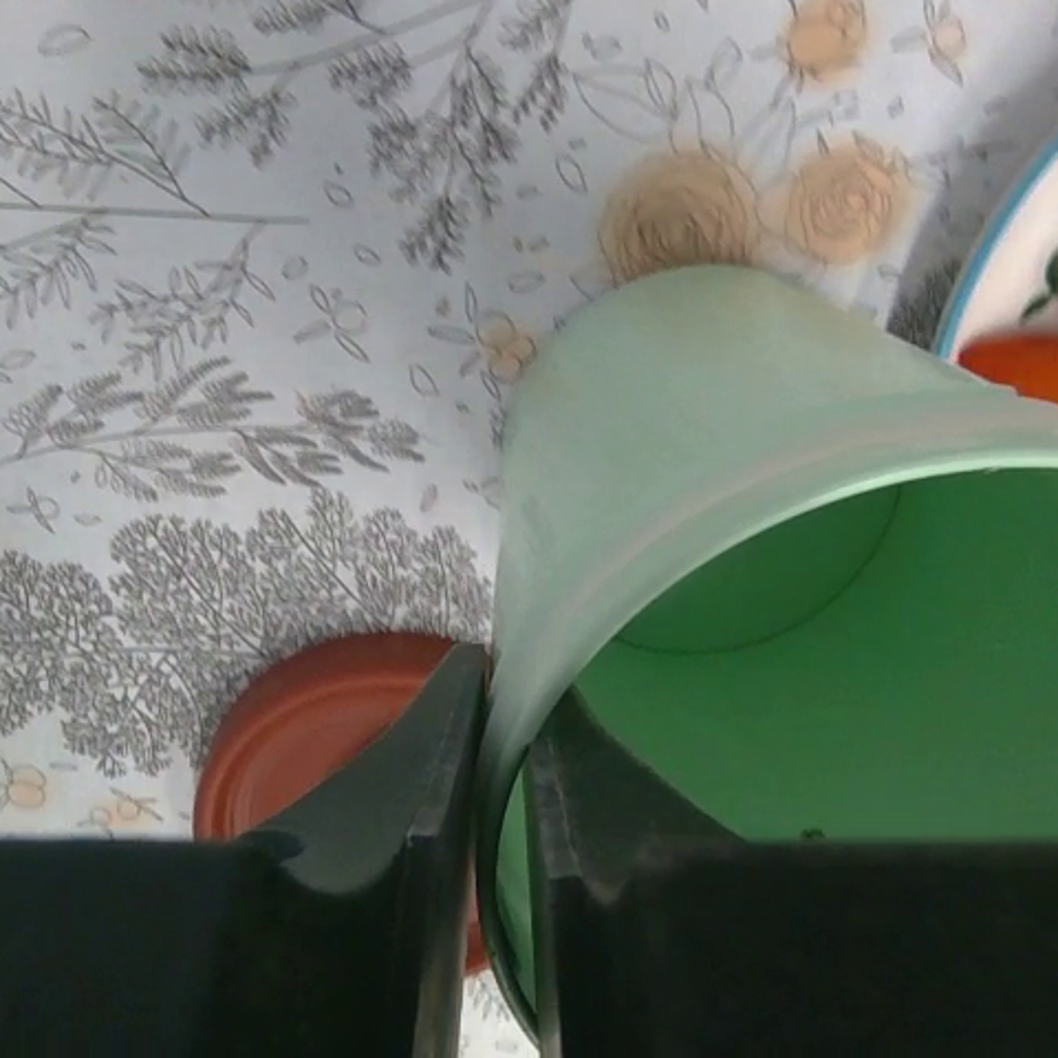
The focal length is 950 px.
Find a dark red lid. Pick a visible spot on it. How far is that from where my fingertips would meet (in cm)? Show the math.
Where the fingertips would meet: at (504, 659), depth ≈ 14.9 cm
Dark red lid: at (322, 704), depth ≈ 25.7 cm
Ahead = object depth - fingertip depth = 25.7 - 14.9 = 10.8 cm
Right of the fingertips ≈ -5.1 cm
Down from the fingertips ≈ 2.6 cm
Total distance = √(ahead² + right² + down²) = √(10.8² + (-5.1)² + 2.6²) = 12.2 cm
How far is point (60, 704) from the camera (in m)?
0.27
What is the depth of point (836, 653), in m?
0.21
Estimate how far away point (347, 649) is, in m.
0.26
